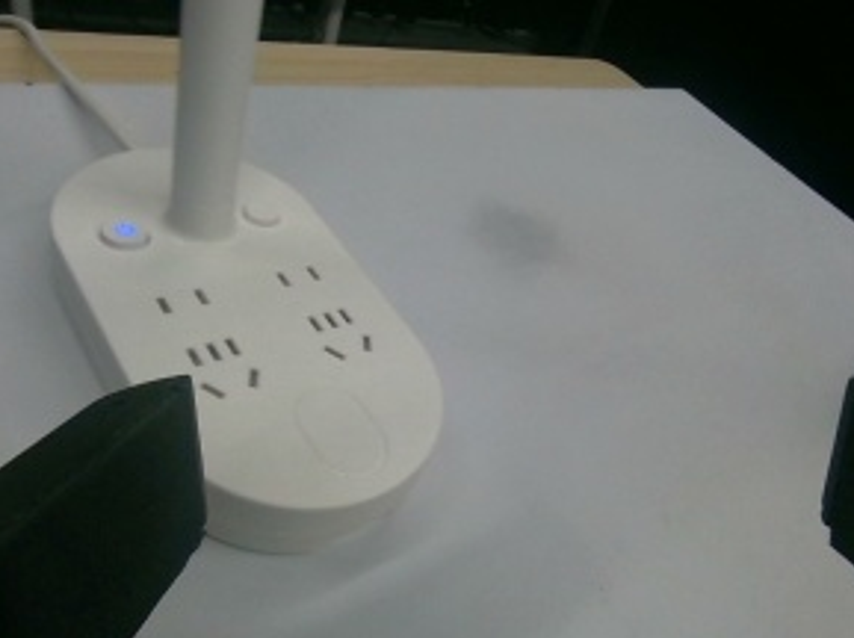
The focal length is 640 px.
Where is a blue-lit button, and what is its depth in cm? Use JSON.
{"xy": [128, 231], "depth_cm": 22.4}
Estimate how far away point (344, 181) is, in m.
0.348
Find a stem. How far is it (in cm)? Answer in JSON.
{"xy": [217, 101], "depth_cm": 20.0}
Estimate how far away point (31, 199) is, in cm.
26.3
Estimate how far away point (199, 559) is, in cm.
19.2
